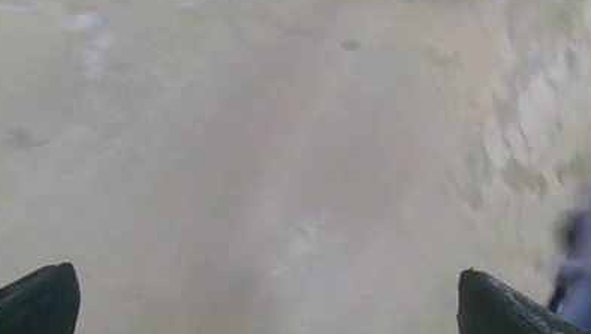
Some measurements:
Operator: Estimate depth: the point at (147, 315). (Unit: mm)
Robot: 376
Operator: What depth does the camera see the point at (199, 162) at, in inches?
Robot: 15.8
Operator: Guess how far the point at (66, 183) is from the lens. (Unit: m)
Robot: 0.366
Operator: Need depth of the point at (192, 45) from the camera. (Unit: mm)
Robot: 409
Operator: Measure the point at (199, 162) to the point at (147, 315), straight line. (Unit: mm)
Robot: 97
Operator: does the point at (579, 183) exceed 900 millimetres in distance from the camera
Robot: no
